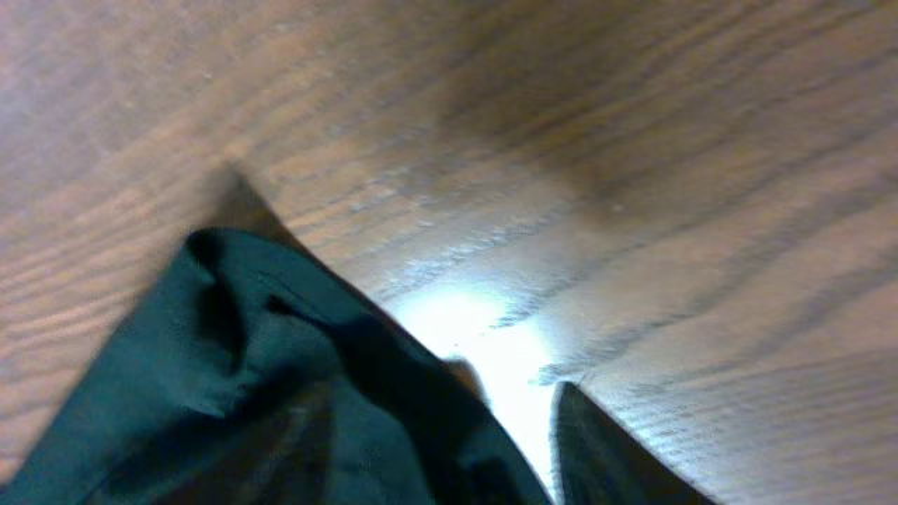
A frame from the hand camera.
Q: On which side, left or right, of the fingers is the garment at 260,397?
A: Left.
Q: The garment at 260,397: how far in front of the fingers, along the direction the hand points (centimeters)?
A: 5.4 cm.
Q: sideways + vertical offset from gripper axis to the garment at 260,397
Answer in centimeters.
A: Left by 6.7 cm, down by 4.5 cm.
